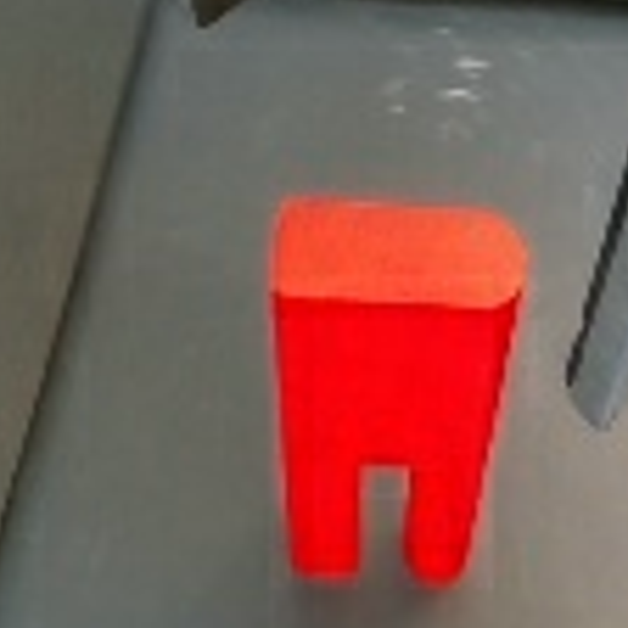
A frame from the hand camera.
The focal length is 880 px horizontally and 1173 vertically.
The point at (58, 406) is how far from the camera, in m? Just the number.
0.287

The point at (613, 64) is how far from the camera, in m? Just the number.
0.357

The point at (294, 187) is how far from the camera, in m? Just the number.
0.329

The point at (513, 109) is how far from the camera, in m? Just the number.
0.346

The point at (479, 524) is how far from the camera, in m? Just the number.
0.259

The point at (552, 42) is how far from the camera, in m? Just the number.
0.363

